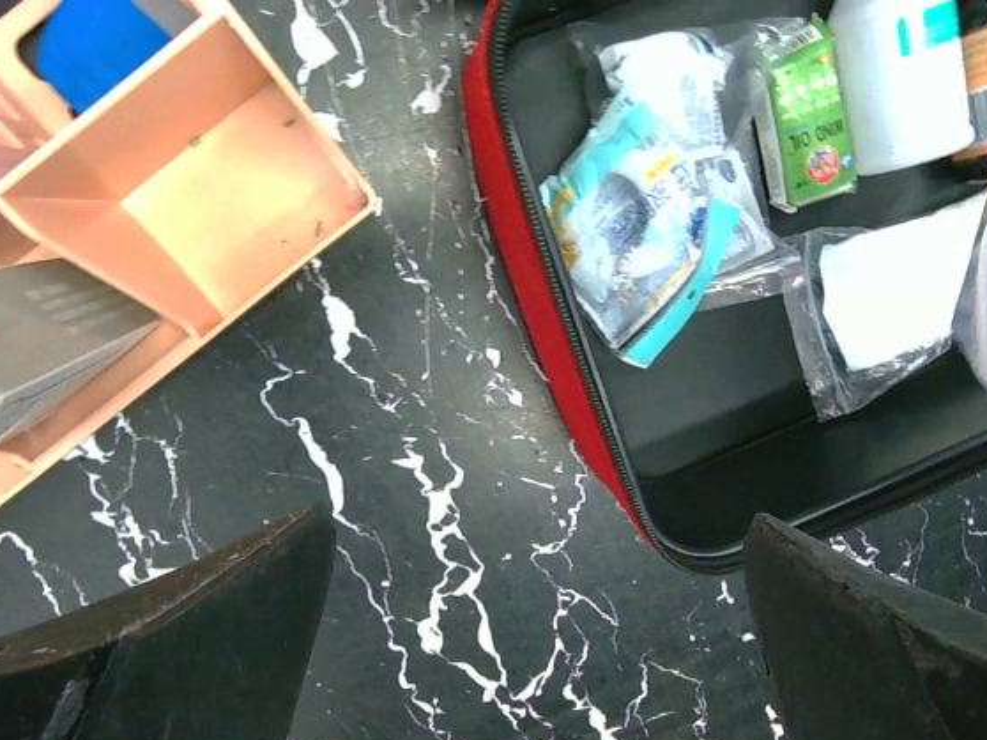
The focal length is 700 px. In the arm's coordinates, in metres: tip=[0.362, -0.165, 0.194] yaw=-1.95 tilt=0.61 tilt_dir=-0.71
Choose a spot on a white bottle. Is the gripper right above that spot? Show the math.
White bottle: at (899, 48)
Going straight down, the gripper lands at: (455, 359)
Error right in the image: about 0.168 m
Error up in the image: about 0.124 m
Image right, in the arm's axes = (cos(yaw), sin(yaw)) = (cos(-1.95), sin(-1.95)) = (-0.370, -0.929)
Image up, in the arm's axes = (-sin(yaw), cos(yaw)) = (0.929, -0.370)
Move = error right * image right + error up * image up = 0.168 * (-0.370, -0.929) + 0.124 * (0.929, -0.370) = (0.053, -0.202) m
New position = tip + move = (0.362, -0.165) + (0.053, -0.202) = (0.415, -0.367) m
Length of the move = sqrt(0.053^2 + (-0.202)^2) = 0.209 m
Lined up (within 0.02 m)? 0.209 >= 0.02, so no
